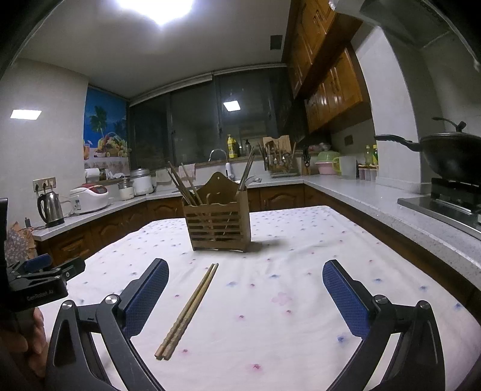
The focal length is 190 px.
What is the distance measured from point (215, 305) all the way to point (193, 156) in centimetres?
213.0

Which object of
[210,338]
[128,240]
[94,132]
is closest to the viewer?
[210,338]

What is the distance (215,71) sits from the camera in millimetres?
1873

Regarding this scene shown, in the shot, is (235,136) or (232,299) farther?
(235,136)

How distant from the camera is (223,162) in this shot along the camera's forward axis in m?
1.943

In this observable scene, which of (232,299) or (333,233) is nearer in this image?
(232,299)

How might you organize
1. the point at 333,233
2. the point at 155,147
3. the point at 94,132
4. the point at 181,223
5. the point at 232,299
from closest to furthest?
the point at 232,299 → the point at 333,233 → the point at 181,223 → the point at 94,132 → the point at 155,147

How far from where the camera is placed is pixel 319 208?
672mm

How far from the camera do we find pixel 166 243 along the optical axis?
0.507 m

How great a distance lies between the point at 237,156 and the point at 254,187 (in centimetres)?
67.2

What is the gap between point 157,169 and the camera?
212.6cm

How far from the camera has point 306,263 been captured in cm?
31.6

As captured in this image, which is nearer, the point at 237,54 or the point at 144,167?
the point at 237,54

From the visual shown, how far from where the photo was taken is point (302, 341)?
0.507 ft

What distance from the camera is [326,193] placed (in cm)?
83.4

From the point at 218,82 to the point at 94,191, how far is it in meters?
1.878

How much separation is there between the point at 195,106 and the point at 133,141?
101.2 cm

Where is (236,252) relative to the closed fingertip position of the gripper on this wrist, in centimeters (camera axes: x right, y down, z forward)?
(-1.9, 6.7, 27.9)

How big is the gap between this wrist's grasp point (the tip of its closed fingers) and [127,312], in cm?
8.8

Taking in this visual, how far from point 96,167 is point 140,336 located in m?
2.131

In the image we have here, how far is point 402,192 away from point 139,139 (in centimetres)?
280.5

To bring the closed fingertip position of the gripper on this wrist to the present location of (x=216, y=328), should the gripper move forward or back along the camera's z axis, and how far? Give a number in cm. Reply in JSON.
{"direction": "forward", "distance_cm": 6.1}

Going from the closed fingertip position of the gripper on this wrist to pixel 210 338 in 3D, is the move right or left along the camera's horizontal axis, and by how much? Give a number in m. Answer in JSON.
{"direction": "left", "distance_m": 0.040}

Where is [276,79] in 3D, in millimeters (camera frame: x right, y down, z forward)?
(396, -1565, 1857)

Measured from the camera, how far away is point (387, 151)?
2.175ft

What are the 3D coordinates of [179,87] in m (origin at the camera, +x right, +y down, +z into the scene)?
(-0.846, -1.553, 1.949)

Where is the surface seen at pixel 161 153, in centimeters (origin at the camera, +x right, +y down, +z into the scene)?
(-107.4, -68.4, 218.4)
